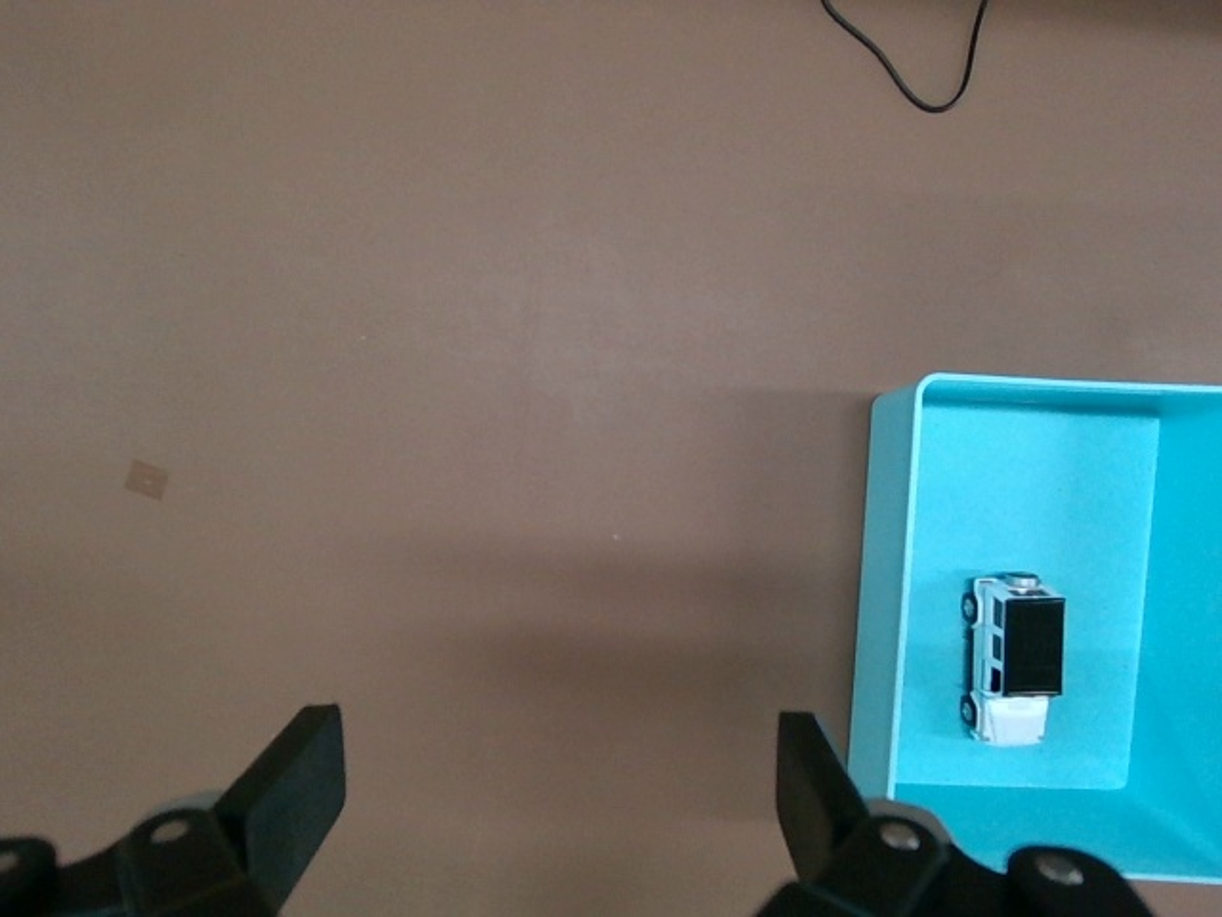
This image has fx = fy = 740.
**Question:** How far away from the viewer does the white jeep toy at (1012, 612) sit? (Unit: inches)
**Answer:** approx. 20.2 inches

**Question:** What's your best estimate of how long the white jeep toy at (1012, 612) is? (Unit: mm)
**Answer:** approx. 127 millimeters

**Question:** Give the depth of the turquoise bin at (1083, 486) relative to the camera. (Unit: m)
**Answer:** approx. 0.561 meters

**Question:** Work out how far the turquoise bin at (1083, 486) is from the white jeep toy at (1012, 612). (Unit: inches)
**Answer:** approx. 5.0 inches

